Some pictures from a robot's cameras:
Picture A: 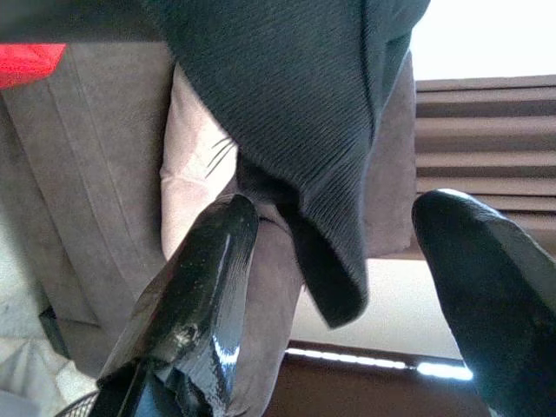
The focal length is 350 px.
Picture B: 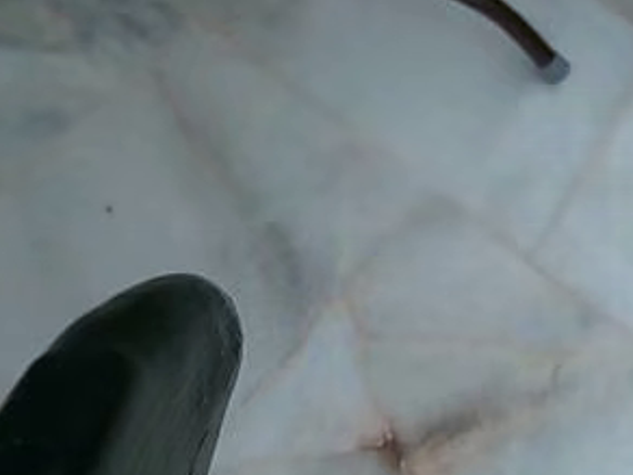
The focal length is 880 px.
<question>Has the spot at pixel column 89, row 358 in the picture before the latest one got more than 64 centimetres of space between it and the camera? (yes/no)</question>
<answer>yes</answer>
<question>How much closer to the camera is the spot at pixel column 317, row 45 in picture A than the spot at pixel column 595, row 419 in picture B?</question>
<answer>61.9 centimetres</answer>
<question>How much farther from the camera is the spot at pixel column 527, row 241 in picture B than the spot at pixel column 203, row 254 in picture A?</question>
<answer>71.7 centimetres</answer>
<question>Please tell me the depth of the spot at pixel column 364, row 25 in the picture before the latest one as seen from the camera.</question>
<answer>9.6 centimetres</answer>
